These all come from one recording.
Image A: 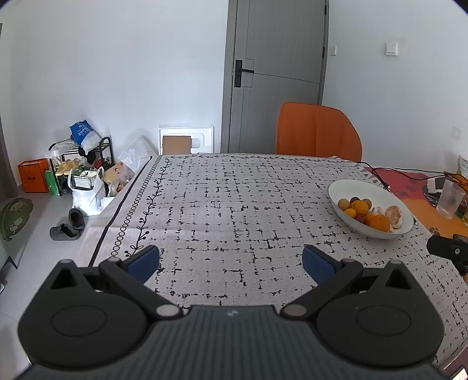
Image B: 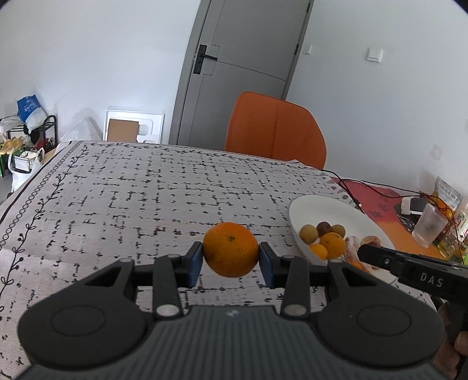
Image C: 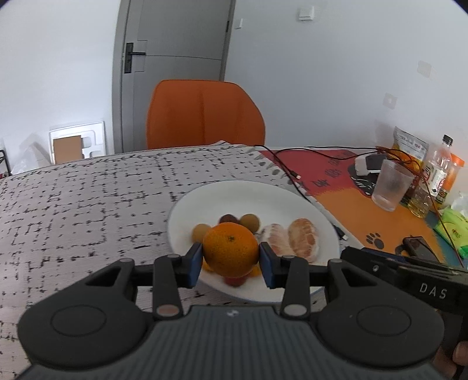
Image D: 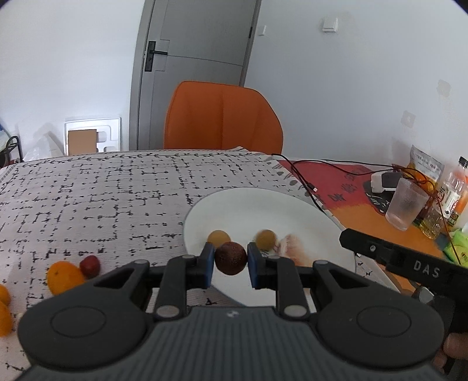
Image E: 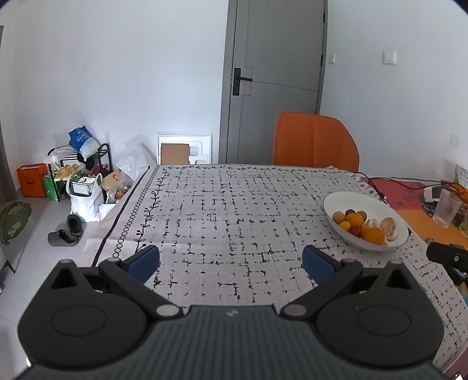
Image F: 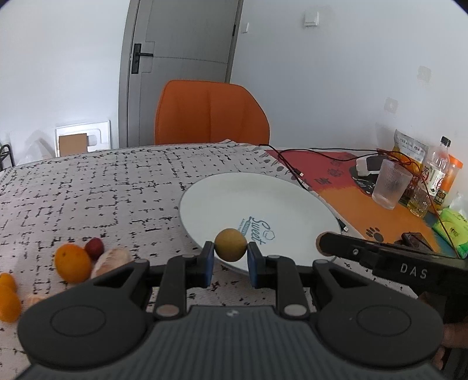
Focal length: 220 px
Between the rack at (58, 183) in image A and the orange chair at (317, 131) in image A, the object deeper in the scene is the rack.
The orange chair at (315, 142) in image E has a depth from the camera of 0.95 m.
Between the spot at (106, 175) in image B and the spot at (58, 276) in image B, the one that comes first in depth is the spot at (58, 276) in image B.
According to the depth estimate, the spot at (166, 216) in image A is 0.36 m from the camera.
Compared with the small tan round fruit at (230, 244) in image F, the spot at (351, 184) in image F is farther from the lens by 0.37 m.
